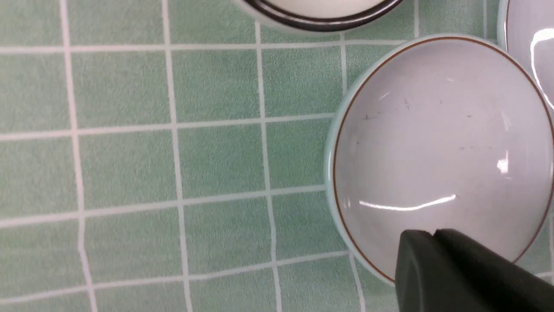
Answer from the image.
[INFO] depth to the bowl at [437, 143]: 9.8 in
[INFO] point [399, 33] vs point [63, 214] depth delta: 1.5 in
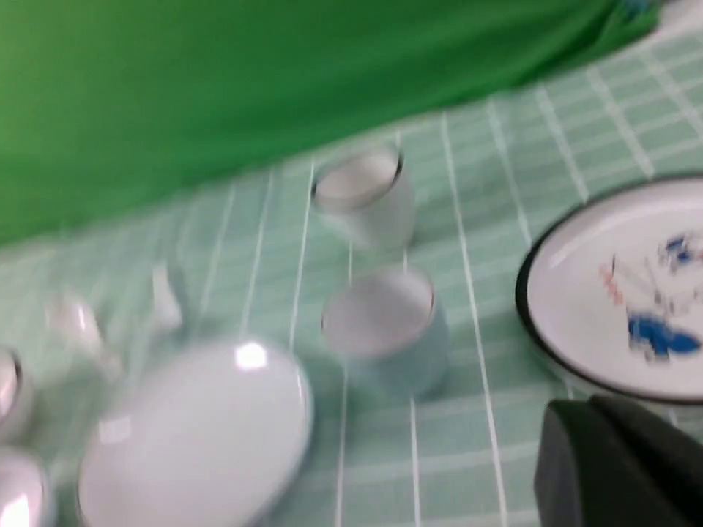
[INFO] depth to point [272, 345]: 19.2 in
[INFO] point [693, 137] vs point [511, 353] depth delta: 2.8 in
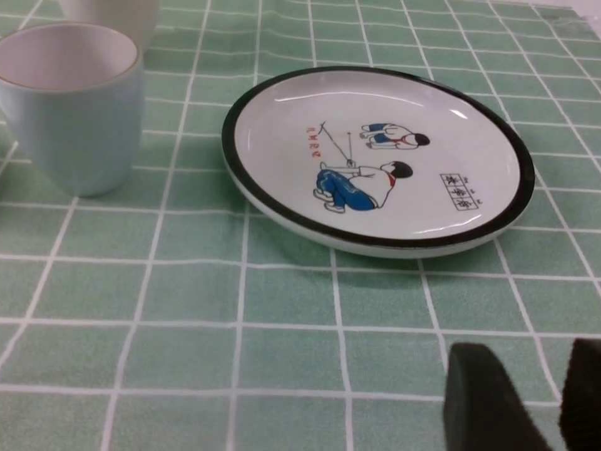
[INFO] depth to point [107, 37]: 12.6 in
[INFO] the cartoon plate at [375, 157] vs the cup at [69, 106] depth delta: 3.8 in
